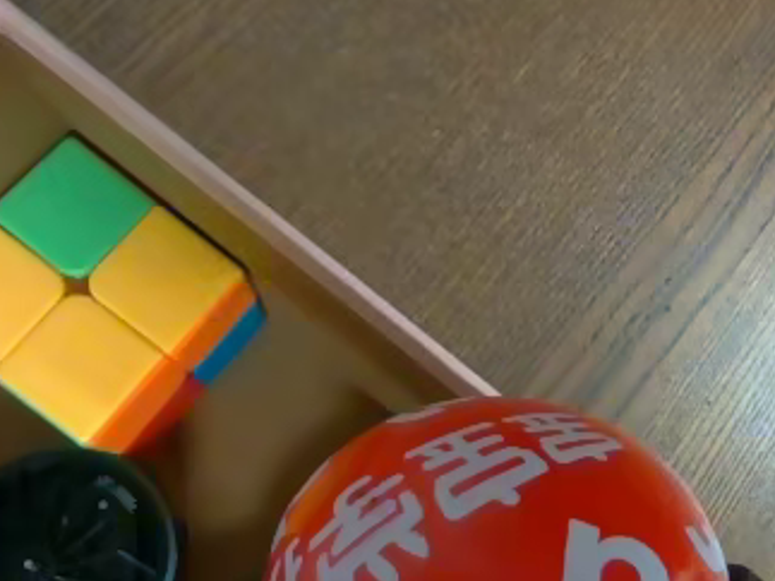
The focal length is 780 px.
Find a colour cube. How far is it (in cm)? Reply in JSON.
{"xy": [87, 298], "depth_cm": 16.5}
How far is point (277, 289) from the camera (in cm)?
20.3
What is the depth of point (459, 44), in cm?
25.2
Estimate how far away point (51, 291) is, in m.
0.164
